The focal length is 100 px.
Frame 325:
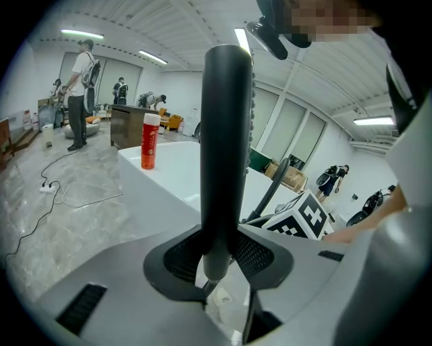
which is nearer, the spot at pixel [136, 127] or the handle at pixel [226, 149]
Between the spot at pixel [136, 127] and the handle at pixel [226, 149], the one closer to the camera is the handle at pixel [226, 149].
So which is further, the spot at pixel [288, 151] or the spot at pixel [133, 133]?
When the spot at pixel [288, 151] and the spot at pixel [133, 133] are compared by camera distance, the farther is the spot at pixel [288, 151].
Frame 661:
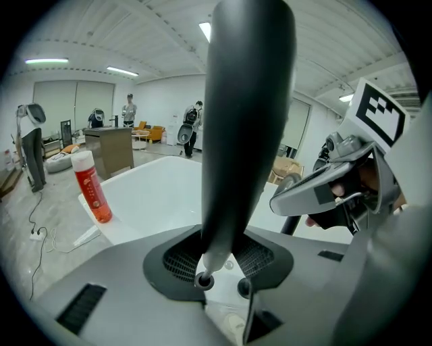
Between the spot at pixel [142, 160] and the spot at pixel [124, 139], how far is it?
The spot at pixel [124, 139] and the spot at pixel [142, 160] are 1.05 m apart.
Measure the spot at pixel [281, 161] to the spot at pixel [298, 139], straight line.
The spot at pixel [281, 161] and the spot at pixel [298, 139] sit about 1.85 m from each other.
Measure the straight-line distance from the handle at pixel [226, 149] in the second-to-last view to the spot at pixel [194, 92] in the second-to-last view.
A straight line from the handle at pixel [226, 149] in the second-to-last view to the spot at pixel [194, 92] in the second-to-last view would be 4.64 m long.
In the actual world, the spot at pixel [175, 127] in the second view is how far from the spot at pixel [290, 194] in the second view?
The Euclidean distance from the spot at pixel [175, 127] in the second view to the spot at pixel [290, 194] in the second view measures 4.04 m.
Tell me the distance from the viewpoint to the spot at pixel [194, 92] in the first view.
As far as I can tell, the spot at pixel [194, 92] in the first view is 3.31 m from the camera.
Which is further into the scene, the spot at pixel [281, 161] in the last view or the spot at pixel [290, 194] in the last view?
Of the spot at pixel [281, 161] in the last view and the spot at pixel [290, 194] in the last view, the one with the larger depth is the spot at pixel [281, 161] in the last view.
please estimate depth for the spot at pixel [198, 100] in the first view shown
The spot at pixel [198, 100] in the first view shown lies at roughly 3.39 m from the camera.
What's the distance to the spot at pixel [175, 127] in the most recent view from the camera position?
The picture puts the spot at pixel [175, 127] in the most recent view at a depth of 3.39 m.
